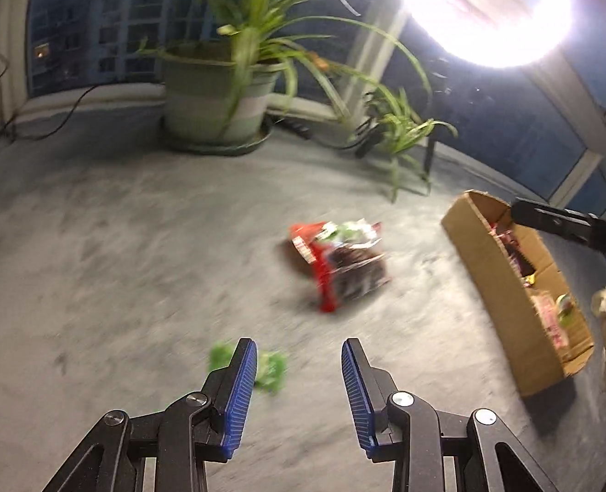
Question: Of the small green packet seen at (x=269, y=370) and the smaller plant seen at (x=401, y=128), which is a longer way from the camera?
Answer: smaller plant

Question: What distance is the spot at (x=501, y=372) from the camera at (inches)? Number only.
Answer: 8.6

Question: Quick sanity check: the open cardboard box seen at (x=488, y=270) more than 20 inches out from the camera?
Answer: No.

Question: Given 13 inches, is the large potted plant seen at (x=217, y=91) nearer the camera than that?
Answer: Yes.

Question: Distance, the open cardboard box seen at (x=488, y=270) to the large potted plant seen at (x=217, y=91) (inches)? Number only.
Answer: 13.8

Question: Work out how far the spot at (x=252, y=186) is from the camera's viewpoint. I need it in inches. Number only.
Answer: 11.4

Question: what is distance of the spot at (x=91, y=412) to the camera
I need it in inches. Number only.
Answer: 4.4

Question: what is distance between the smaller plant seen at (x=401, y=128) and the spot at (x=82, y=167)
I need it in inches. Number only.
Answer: 15.3

